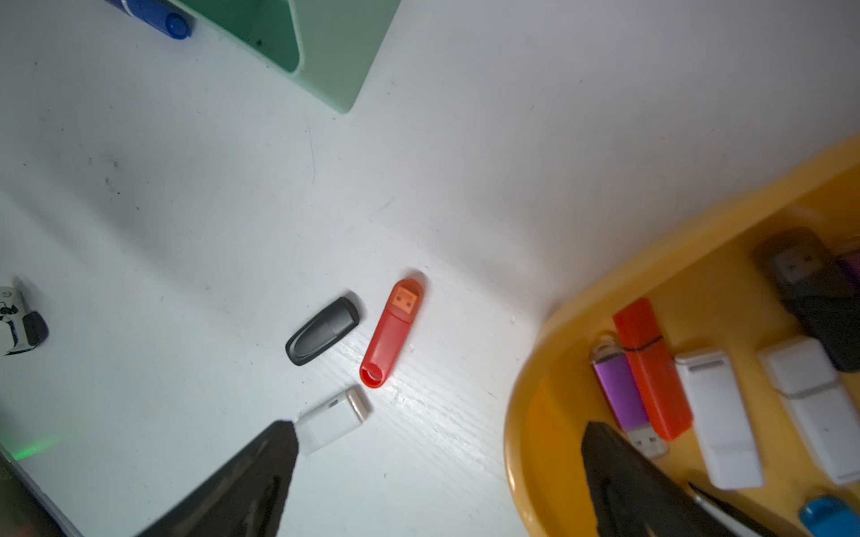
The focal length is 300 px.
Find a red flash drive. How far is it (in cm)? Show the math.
Position in the image: (392, 332)
Edge pixels: (368, 387), (414, 278)
Size in the image = √((414 − 368)² + (387 − 278)²) = 118 px
Physical size ≈ 6.5 cm
Depth = focal length × physical size ÷ size in the image = 300 × 6.5 ÷ 118 = 16.5 cm
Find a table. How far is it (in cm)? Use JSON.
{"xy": [186, 232], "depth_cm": 20.0}
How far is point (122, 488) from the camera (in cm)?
24.4
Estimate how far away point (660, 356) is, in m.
0.130
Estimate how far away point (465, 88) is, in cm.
14.6
